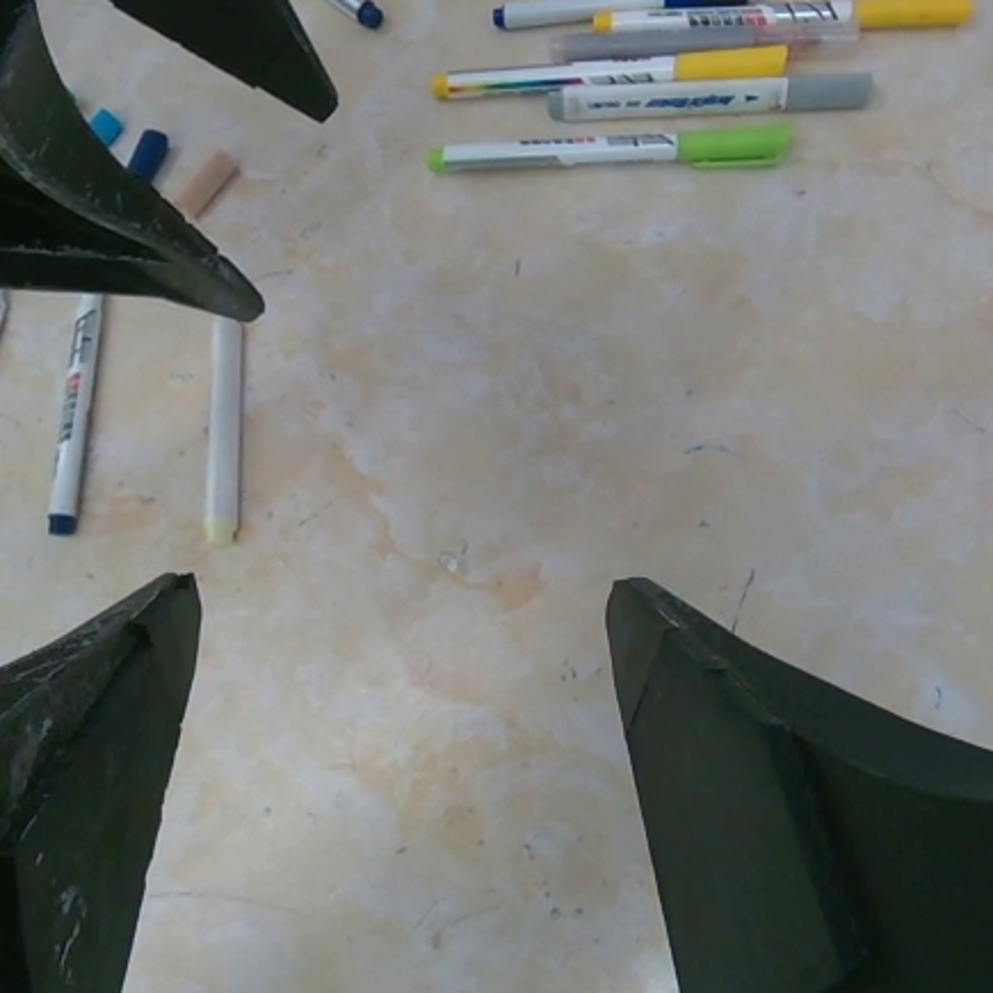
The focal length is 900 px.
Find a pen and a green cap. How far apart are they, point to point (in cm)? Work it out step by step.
Pen: at (711, 149), depth ≈ 34.3 cm
Green cap: at (761, 144), depth ≈ 33.8 cm
Gap in the image plane ≈ 1.8 cm
Depth gap = 34.3 − 33.8 = 0.5 cm
Straight-line distance = √(gap in the image plane² + depth gap²) = √(1.8² + 0.5²) = 1.9 cm
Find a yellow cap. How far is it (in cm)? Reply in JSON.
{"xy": [927, 7], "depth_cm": 33.9}
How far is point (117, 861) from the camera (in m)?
0.108
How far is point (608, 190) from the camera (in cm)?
35.6
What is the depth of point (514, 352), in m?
0.346
